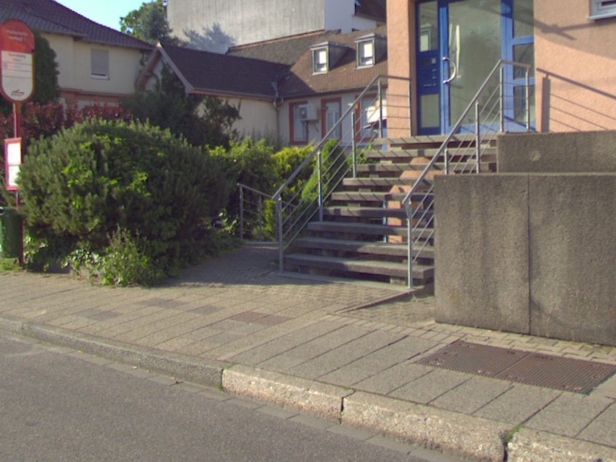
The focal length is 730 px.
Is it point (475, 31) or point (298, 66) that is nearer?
point (475, 31)

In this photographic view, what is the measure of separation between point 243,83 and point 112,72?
636 cm

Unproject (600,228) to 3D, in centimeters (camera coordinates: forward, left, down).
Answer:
(549, -219, -2)

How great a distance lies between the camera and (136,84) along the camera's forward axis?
3522 centimetres

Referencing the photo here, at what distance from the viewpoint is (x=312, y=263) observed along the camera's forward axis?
893 centimetres

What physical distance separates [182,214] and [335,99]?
1027 inches

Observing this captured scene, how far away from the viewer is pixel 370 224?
905 centimetres

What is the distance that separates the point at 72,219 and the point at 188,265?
5.34 feet

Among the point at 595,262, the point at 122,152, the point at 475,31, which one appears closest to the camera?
the point at 595,262

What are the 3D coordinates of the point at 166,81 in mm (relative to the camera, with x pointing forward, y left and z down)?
(34171, 6687, -6918)

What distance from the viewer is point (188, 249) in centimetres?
1032

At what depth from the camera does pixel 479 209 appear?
6.03 meters

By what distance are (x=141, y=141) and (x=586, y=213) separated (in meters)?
6.42

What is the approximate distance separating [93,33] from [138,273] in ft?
92.5

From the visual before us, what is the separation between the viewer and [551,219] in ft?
18.7

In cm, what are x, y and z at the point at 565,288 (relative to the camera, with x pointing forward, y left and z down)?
(563, -196, 42)

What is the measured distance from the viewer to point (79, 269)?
9.91 meters

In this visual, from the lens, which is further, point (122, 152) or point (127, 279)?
point (122, 152)

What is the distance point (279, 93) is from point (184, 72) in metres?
5.66

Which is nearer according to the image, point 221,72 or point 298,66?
point 221,72

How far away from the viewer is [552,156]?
700cm

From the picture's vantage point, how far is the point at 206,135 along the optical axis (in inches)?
1322

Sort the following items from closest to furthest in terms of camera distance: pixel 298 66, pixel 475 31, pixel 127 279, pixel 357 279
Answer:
pixel 357 279
pixel 127 279
pixel 475 31
pixel 298 66
